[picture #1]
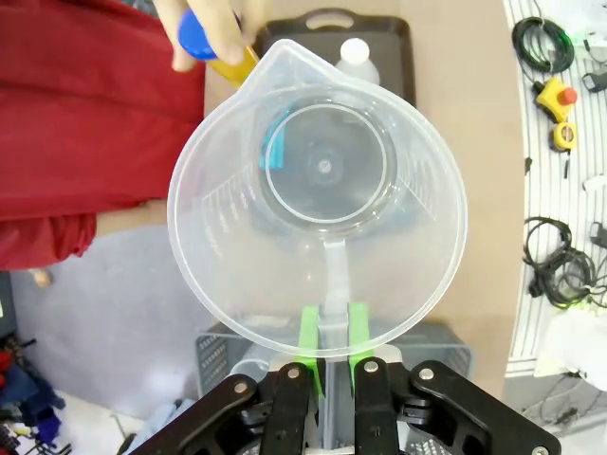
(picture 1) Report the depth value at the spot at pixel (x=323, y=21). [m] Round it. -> 0.6
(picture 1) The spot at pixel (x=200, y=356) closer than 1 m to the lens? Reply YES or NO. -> YES
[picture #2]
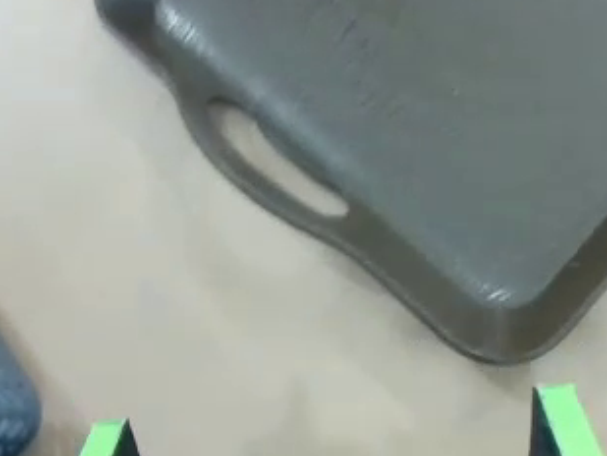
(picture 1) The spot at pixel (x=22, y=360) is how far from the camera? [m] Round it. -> 2.0
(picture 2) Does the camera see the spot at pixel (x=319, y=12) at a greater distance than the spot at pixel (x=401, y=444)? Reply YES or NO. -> YES
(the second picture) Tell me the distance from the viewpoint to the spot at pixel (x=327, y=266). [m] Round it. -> 0.3
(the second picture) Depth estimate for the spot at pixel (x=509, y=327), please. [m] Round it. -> 0.3
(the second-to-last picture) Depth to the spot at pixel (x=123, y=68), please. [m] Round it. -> 0.5
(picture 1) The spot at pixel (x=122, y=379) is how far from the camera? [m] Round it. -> 1.9
